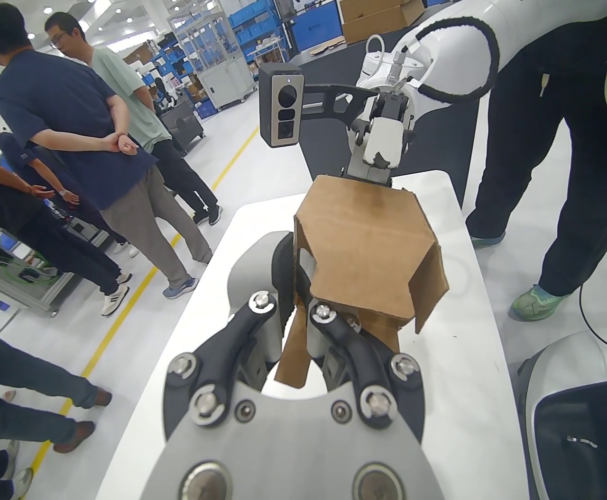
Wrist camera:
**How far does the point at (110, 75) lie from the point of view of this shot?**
It's about 113.4 centimetres away.

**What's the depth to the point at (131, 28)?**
Around 485.2 centimetres.

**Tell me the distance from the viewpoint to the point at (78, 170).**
Somewhere near 89.3 centimetres.

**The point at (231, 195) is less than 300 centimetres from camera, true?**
yes

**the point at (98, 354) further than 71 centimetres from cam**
yes

